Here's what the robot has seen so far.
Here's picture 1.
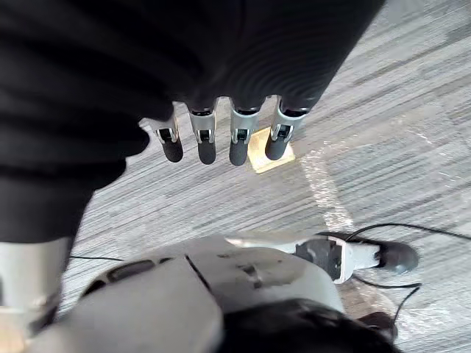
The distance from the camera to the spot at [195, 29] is 46 millimetres.
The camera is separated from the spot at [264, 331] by 101 millimetres.
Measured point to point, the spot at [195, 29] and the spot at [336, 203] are 569 millimetres apart.
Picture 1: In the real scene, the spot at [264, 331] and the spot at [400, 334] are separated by 584 millimetres, point to point.
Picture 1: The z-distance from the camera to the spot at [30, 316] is 101 millimetres.
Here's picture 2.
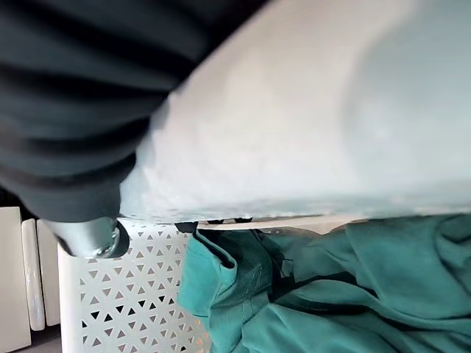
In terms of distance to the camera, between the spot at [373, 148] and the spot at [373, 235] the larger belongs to the spot at [373, 235].
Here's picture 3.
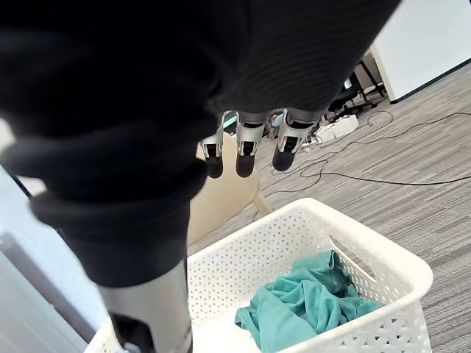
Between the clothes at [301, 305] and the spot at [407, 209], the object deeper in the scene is the spot at [407, 209].
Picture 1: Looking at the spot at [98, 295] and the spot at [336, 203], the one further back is the spot at [336, 203].
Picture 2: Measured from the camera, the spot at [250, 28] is 42 millimetres away.
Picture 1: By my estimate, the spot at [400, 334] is 481 millimetres from the camera.
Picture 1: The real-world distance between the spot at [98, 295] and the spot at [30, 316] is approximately 29 millimetres.
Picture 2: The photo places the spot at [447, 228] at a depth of 99 millimetres.
